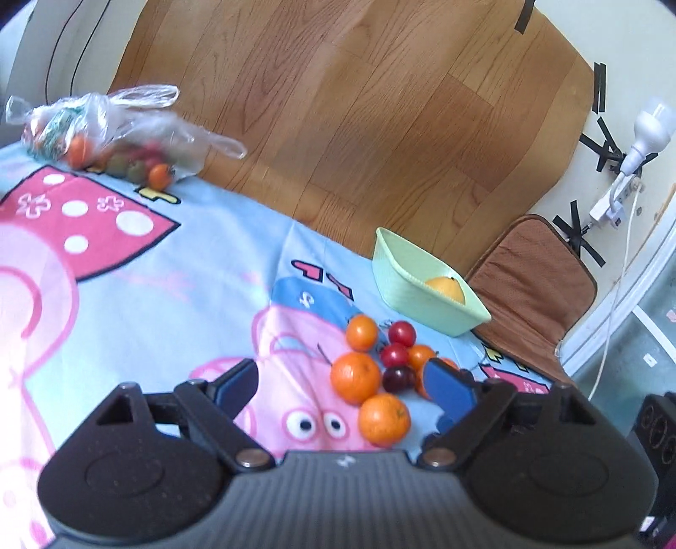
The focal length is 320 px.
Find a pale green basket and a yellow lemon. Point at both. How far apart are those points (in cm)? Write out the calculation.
Pale green basket: pixel (406, 279), depth ≈ 35.6 cm
Yellow lemon: pixel (448, 289), depth ≈ 39.1 cm
Offset across the image ≈ 6.4 cm
Depth offset = 39.1 − 35.6 = 3.5 cm
Total distance = √(offset across the image² + depth offset²) = √(6.4² + 3.5²) = 7.3 cm
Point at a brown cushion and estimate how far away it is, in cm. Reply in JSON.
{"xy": [528, 287], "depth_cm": 57.1}
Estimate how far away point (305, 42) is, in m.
0.34
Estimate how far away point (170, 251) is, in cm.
24.3
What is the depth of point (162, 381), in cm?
15.5
